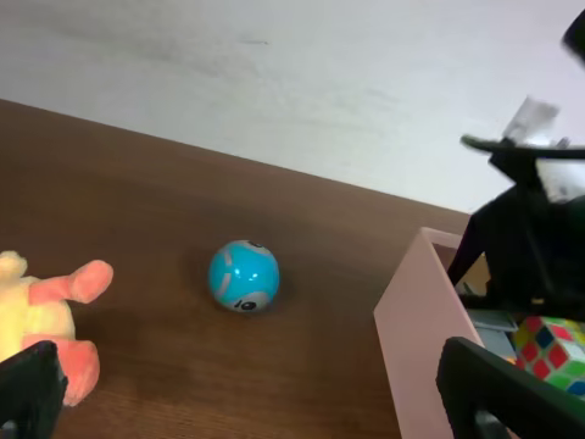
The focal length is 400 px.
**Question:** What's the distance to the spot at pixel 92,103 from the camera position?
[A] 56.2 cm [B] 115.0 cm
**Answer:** A

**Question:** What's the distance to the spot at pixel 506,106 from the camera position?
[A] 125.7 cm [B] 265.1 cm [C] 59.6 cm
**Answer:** C

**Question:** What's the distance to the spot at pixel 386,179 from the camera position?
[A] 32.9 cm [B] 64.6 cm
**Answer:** B

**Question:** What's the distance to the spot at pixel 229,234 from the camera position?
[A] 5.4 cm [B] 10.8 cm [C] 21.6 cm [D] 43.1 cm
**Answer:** D

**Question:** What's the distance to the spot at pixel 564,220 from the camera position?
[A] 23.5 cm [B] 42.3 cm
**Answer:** A

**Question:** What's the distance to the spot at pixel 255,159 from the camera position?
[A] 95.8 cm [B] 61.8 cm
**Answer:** B

